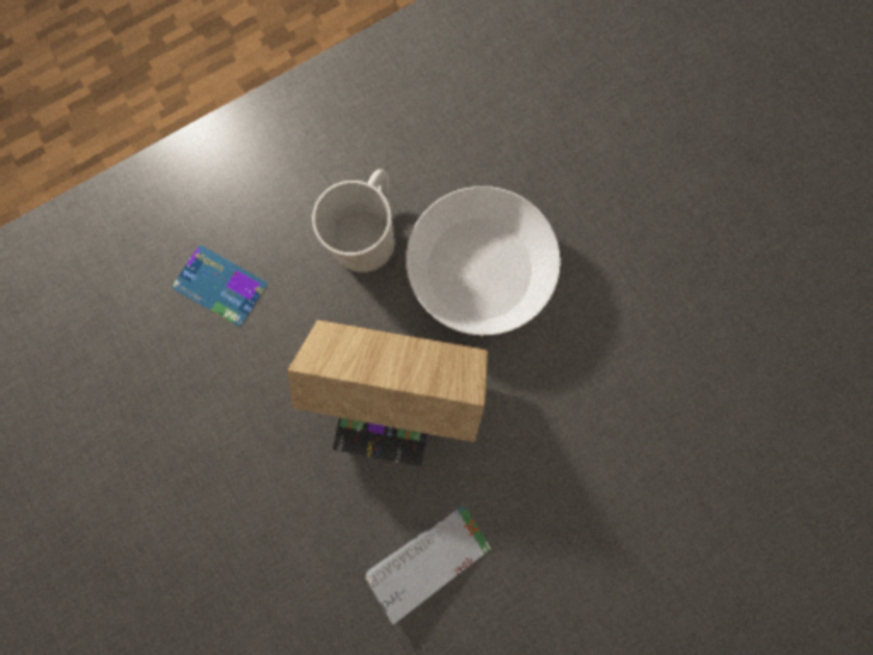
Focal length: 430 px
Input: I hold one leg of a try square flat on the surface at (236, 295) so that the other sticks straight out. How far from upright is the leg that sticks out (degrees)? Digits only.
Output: 0
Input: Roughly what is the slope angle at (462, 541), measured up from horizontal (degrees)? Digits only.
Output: 8
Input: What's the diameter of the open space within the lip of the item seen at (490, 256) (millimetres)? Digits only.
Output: 146
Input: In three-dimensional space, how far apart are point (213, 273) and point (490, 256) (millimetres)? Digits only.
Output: 291
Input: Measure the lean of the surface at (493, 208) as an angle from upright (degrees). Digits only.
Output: 37
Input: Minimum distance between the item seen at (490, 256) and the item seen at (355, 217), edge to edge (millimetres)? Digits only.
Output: 18
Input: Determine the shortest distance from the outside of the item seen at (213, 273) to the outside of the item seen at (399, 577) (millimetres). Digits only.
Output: 273
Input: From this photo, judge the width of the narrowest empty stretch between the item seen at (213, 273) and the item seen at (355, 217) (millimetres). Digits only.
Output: 77
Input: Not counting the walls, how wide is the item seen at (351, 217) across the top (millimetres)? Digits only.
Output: 67
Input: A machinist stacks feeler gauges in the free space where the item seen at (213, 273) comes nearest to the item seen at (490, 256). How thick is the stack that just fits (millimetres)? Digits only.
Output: 153
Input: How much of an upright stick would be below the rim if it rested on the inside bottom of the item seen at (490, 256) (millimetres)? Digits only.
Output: 34
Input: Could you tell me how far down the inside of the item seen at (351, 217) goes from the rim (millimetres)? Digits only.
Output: 60
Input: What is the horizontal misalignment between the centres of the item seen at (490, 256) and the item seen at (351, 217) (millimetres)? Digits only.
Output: 126
